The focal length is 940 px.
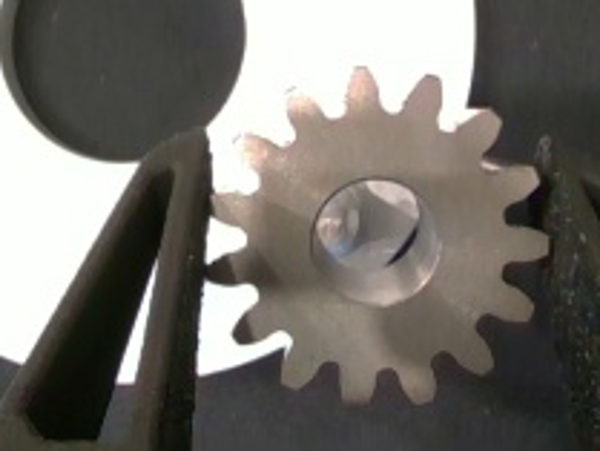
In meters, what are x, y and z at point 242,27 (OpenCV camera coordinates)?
(-0.011, -0.039, 0.184)

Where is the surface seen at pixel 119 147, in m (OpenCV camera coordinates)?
(-0.036, -0.016, 0.188)

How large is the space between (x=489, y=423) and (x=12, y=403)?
125mm

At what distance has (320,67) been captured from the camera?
7.04 inches

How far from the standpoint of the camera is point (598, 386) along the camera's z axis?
9.8 centimetres

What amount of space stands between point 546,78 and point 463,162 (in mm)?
79

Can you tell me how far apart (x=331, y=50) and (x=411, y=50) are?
1.5cm

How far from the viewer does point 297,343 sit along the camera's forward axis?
113 mm

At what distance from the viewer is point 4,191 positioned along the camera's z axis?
186 millimetres

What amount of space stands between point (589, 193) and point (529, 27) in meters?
0.083

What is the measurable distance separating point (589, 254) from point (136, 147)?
111 millimetres

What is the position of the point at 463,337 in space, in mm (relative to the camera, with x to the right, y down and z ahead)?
(20, 13, 113)

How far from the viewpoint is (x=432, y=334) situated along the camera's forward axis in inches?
4.43

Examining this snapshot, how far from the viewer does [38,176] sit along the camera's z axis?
0.606 feet

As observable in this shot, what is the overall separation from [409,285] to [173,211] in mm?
31

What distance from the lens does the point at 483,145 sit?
0.109 meters

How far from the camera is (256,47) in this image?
0.590 feet

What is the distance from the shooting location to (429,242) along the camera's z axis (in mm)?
112
